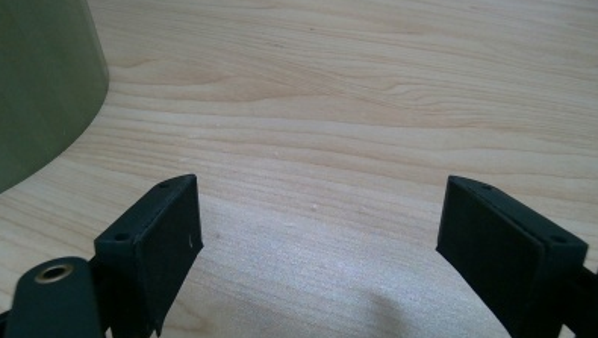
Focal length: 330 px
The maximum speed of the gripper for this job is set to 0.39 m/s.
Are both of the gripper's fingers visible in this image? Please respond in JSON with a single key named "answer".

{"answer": "yes"}

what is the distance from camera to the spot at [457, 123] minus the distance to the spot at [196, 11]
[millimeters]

-61

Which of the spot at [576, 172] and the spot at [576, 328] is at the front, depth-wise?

spot at [576, 328]

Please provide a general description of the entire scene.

The image shows a pale surface with a wood-grain pattern, viewed from a camera mounted on a gripper. Two dark gripper fingers extend into the view from the lower left and lower right, with an open space between them. Part of a green object with a curved lower edge is visible in the upper left corner.

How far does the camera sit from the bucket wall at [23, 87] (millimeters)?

125

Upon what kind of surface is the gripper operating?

The gripper is above a light-coloured surface with a wood-grain pattern.

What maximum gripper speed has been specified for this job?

The maximum gripper speed specified for this job is 0.39 m/s.

